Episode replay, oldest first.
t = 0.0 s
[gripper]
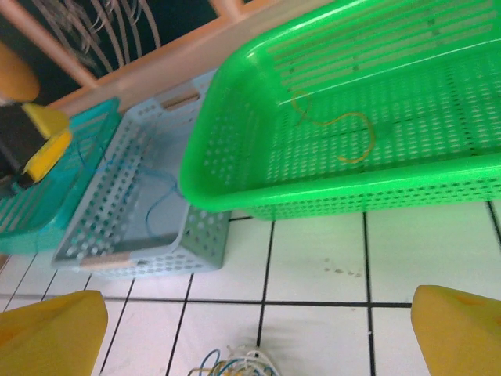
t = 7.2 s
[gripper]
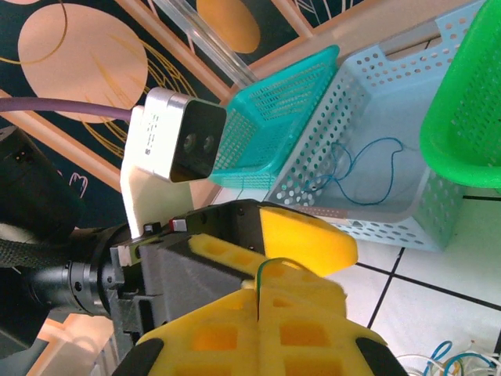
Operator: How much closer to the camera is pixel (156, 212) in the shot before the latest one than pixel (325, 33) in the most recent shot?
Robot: 5.6 in
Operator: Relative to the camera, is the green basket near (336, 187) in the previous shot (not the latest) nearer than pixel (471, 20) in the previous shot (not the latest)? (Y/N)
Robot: Y
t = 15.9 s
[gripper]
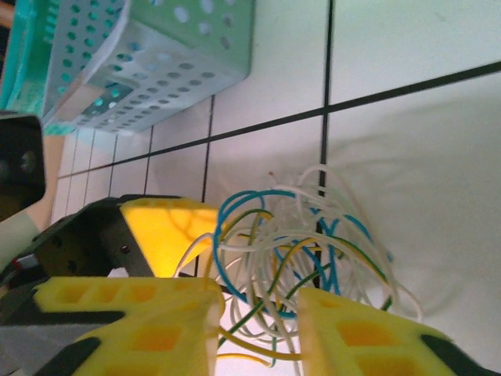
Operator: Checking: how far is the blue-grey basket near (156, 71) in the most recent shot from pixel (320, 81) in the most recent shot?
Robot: 3.9 in
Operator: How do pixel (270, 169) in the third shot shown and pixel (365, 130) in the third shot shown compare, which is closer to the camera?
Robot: pixel (365, 130) in the third shot shown
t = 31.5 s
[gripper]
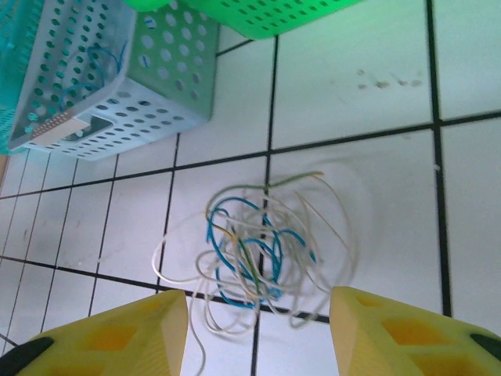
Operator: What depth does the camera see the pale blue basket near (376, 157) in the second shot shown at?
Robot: 17.0 in
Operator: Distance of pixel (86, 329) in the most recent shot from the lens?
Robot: 2.7 in
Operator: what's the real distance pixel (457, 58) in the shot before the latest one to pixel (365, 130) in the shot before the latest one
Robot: 1.6 in
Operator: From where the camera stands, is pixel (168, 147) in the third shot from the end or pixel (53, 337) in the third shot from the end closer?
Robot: pixel (168, 147) in the third shot from the end
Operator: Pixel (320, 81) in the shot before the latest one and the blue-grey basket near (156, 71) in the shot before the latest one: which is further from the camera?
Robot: the blue-grey basket near (156, 71) in the shot before the latest one
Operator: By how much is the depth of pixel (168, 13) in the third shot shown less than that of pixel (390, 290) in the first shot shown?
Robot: 3.9 in
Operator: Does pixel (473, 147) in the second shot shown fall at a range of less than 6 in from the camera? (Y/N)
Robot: N
